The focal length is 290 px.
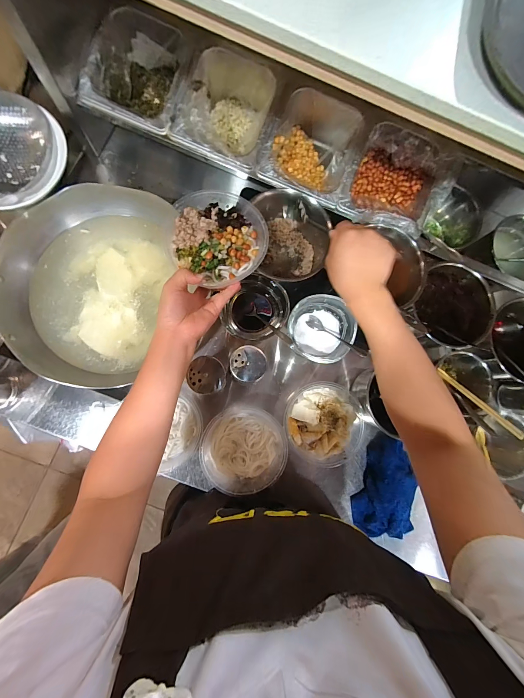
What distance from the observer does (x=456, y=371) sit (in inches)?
23.89

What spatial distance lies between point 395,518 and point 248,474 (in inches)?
10.28

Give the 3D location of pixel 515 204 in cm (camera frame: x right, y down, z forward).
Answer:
(67.3, -38.5, 77.8)

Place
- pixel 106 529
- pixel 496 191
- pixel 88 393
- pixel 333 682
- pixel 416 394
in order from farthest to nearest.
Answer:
pixel 496 191 → pixel 88 393 → pixel 416 394 → pixel 106 529 → pixel 333 682

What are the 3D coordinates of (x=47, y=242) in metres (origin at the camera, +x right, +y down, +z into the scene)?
(-0.396, -0.197, 0.541)

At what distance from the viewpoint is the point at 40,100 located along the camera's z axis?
1.995 feet

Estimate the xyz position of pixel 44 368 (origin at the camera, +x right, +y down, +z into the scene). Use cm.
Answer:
(-38.7, 3.5, 52.0)

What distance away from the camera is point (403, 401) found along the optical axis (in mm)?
338

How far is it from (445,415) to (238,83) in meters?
0.66

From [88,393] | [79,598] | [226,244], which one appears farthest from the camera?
[88,393]

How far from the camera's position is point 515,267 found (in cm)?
62.6

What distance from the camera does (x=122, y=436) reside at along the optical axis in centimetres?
32.6

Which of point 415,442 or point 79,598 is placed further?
point 415,442

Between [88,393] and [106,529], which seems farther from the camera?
[88,393]

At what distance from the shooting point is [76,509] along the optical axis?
299 mm

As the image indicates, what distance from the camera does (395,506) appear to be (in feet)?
1.65

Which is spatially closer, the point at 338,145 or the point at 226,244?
the point at 226,244

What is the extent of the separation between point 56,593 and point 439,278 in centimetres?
68.0

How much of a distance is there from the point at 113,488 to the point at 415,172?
68.4cm

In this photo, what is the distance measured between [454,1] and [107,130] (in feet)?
2.02

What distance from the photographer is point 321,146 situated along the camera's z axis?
0.58m

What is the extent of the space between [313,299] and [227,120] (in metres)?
0.41

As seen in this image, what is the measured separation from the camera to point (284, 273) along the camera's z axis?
22.76 inches
